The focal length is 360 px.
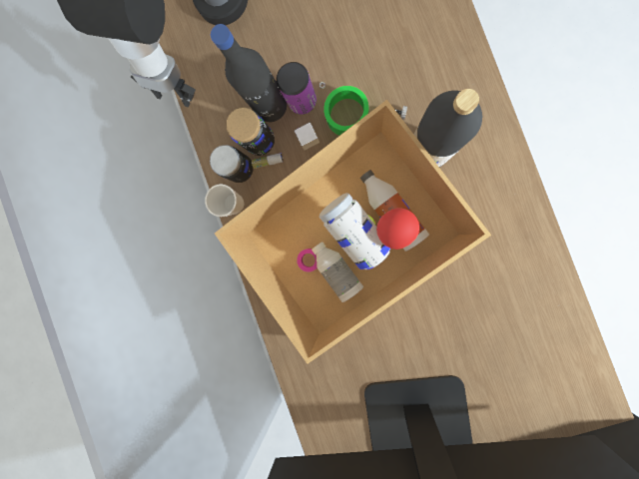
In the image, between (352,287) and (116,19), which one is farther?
(352,287)

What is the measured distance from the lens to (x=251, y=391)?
1.356 m

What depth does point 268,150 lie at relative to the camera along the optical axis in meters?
0.821

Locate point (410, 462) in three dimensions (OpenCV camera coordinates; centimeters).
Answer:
(16.4, 40.0, 64.4)

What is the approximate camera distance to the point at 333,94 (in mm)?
771

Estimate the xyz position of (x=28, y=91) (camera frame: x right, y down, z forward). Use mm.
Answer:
(-664, -338, 819)

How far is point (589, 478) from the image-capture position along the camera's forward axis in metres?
0.547

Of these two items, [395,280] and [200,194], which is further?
[200,194]

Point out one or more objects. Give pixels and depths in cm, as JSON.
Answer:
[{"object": "cup", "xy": [223, 201], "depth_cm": 84.1}, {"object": "bottle", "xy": [449, 124], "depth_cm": 53.1}]

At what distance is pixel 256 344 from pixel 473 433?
0.986 m

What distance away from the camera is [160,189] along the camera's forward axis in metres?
1.241

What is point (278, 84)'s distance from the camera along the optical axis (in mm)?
712

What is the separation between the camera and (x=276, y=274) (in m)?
0.833

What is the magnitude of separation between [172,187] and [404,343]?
39.44 inches

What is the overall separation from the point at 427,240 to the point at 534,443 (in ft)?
1.379

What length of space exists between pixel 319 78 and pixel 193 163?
3.178ft

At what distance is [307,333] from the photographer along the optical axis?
75.0cm

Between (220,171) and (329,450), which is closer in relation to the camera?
(220,171)
